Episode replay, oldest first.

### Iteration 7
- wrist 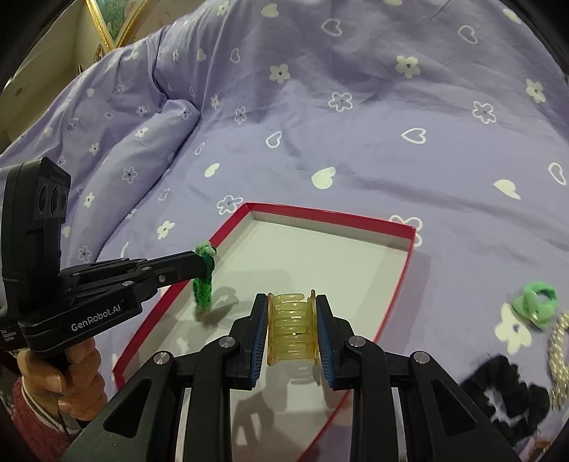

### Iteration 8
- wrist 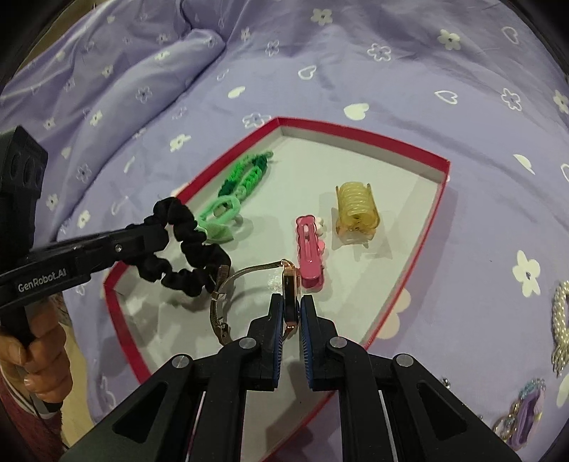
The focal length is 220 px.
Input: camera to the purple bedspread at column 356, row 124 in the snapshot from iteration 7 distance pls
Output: Looks like 28.9cm.
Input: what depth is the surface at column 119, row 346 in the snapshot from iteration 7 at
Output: Estimated at 21.3cm.
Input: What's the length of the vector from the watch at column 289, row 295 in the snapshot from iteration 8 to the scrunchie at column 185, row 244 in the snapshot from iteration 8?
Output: Straight line: 8.7cm.
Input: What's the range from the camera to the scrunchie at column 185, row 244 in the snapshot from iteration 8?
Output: Close to 14.9cm.
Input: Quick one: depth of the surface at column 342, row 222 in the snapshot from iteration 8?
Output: That's 14.6cm.
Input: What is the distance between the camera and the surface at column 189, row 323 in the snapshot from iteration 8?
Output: Somewhere near 15.1cm.
